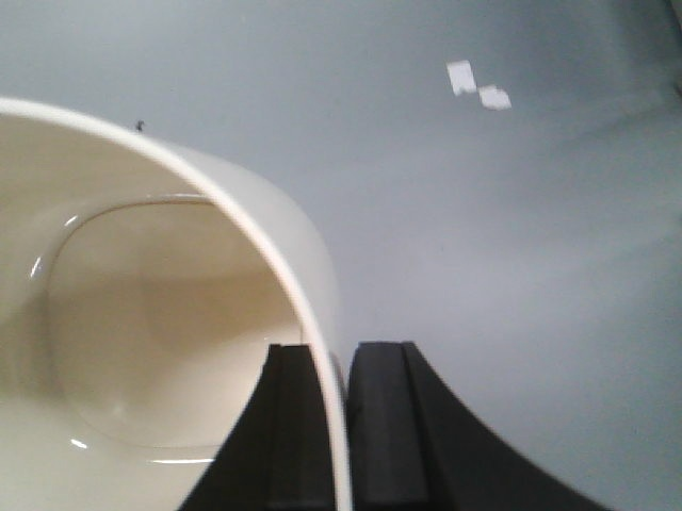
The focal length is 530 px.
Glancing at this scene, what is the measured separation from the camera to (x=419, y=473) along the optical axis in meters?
0.08

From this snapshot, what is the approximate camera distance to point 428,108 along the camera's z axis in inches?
44.50

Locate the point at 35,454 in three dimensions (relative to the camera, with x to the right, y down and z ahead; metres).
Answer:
(-0.091, 0.065, 0.158)

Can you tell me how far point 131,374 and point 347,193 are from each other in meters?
0.95

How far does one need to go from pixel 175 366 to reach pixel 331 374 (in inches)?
4.27

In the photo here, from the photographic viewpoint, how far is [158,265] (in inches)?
7.02

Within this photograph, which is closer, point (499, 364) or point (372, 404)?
point (372, 404)

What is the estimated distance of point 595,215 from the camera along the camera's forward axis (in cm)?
114.9

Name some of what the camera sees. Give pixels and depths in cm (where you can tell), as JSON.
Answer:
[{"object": "grey floor", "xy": [513, 234], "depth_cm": 126.5}, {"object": "white bin", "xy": [160, 319]}]

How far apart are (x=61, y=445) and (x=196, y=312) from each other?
0.06 metres

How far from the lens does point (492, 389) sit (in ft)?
3.62

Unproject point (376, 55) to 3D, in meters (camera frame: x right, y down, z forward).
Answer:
(0.078, -0.395, 1.143)

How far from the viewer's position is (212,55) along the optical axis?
1154 millimetres

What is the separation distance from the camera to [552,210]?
1317mm

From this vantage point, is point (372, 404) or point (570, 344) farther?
point (570, 344)

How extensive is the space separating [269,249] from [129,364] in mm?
110

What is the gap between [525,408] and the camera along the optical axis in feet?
3.50

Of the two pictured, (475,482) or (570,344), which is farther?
(570,344)
